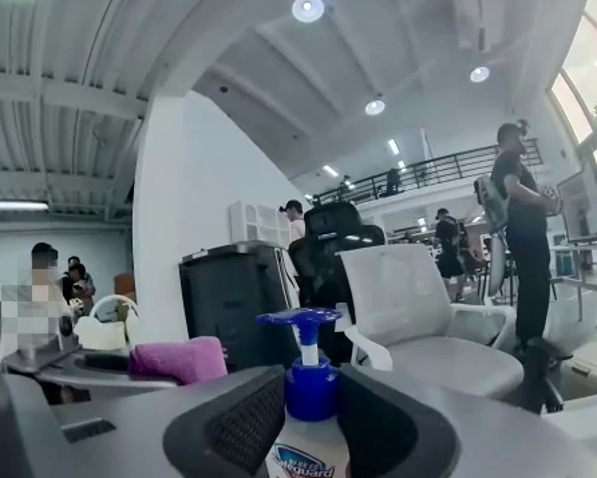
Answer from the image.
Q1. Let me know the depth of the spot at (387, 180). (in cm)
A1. 569.1 centimetres.

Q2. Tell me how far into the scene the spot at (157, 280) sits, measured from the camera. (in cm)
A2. 104.8 centimetres.

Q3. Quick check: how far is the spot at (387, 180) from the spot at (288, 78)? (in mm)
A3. 3934 millimetres.

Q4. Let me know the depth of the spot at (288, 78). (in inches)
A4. 186.9 inches.

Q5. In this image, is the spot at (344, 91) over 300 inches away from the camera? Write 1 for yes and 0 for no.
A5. 0

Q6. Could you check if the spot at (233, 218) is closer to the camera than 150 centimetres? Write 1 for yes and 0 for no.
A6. 0

